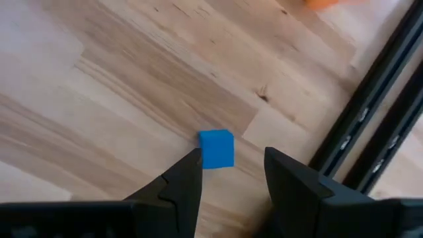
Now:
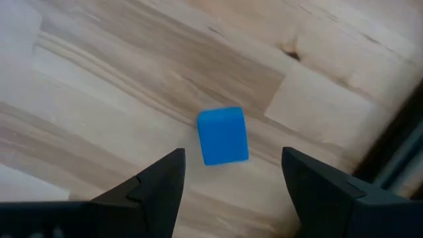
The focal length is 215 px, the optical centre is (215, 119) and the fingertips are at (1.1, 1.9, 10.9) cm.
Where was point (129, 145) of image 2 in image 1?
[135, 153]
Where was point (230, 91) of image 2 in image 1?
[220, 117]
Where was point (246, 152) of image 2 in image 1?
[233, 161]
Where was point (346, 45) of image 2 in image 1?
[294, 95]
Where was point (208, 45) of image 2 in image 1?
[208, 84]
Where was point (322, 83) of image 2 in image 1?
[280, 118]
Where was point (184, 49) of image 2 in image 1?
[192, 85]
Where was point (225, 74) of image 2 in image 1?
[218, 105]
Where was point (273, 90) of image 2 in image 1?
[249, 119]
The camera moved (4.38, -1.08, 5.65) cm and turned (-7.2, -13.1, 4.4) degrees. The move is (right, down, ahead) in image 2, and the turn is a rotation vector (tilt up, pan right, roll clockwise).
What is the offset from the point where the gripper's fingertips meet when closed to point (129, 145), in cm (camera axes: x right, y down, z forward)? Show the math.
Match in image 1: (135, 153)
Lens distortion: small
With the camera's turn undone = (135, 153) rotated by (7.2, 13.1, -4.4) degrees = (190, 128)
Shift in x = 190 - 129 = 61 px
Pixels from centre = 190 - 215 = -25 px
Depth = (focal length · move right - pixels from centre · move ahead) / shift = (215 · 4.38 - (-25) · 5.65) / 61 = (941.7 - (-141.25)) / 61 = 1082.95 / 61 = 17.8 cm
Right of the camera = (x - centre x) · depth / focal length = (129 - 215) · 17.8 / 215 = -7.1 cm
Down from the camera = (y - centre y) · depth / focal length = (145 - 119) · 17.8 / 215 = 2.2 cm
From the fingertips = (right, down, depth) - fingertips = (-7.1, 2.2, 17.8) - (1.1, 1.9, 10.9) = (-8.2, 0.3, 6.9) cm
Between the fingers? no
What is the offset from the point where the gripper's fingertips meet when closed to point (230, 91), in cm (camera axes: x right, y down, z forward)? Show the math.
Match in image 1: (220, 117)
Lens distortion: small
With the camera's turn undone = (220, 117) rotated by (7.2, 13.1, -4.4) degrees = (269, 87)
Shift in x = 269 - 230 = 39 px
Pixels from centre = 269 - 215 = 54 px
Depth = (focal length · move right - pixels from centre · move ahead) / shift = (215 · 4.38 - 54 · 5.65) / 39 = (941.7 - 305.1) / 39 = 636.6 / 39 = 16.3 cm
Right of the camera = (x - centre x) · depth / focal length = (230 - 215) · 16.3 / 215 = 1.1 cm
Down from the camera = (y - centre y) · depth / focal length = (91 - 119) · 16.3 / 215 = -2.1 cm
From the fingertips = (right, down, depth) - fingertips = (1.1, -2.1, 16.3) - (1.1, 1.9, 10.9) = (0.0, -4.0, 5.4) cm
Between the fingers? no
